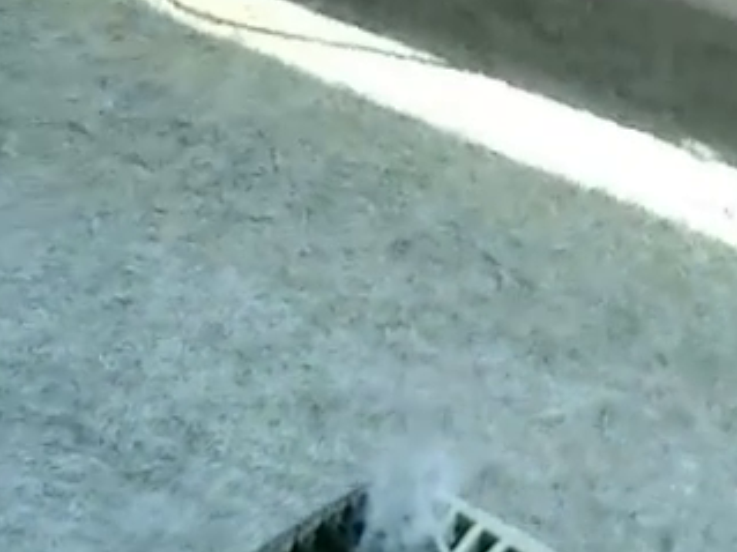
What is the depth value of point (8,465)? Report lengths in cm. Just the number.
20.6
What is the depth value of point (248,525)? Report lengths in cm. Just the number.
21.0
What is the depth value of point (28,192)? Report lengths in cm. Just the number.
25.4
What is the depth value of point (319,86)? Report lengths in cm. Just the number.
30.9
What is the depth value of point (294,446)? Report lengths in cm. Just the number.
22.5
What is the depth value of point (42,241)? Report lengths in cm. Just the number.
24.5
